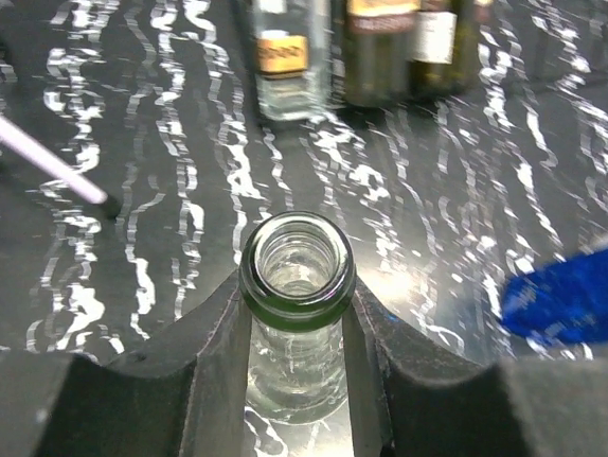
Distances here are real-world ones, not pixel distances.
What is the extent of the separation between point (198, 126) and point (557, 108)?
436 millimetres

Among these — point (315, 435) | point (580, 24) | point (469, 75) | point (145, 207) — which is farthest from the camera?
point (580, 24)

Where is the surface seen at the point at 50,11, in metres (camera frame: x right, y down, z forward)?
(-0.285, -0.244, 0.462)

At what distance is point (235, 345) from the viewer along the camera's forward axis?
3.47 inches

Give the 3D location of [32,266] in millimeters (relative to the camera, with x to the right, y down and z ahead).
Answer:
(-251, 35, 379)

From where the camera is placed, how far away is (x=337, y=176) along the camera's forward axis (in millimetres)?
446

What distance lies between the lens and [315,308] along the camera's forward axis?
0.104 m

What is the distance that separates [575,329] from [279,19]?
14.45 inches

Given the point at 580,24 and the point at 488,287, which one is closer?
the point at 488,287

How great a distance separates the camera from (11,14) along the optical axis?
45.5 cm

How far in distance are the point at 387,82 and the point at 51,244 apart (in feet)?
1.198

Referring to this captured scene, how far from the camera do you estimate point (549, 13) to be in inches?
22.11

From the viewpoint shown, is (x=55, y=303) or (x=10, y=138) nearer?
(x=10, y=138)

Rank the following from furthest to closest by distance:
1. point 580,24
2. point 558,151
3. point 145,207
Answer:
point 580,24
point 558,151
point 145,207

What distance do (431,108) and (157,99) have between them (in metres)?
0.312

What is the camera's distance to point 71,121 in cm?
42.6

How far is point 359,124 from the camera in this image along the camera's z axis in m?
0.469

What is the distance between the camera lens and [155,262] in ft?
1.295

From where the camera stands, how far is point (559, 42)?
548 mm

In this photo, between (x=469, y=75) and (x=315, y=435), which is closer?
(x=315, y=435)

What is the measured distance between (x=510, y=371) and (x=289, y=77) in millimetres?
389

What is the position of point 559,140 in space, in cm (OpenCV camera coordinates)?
(31.0, -10.7, 49.9)

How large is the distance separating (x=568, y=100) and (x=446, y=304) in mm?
321
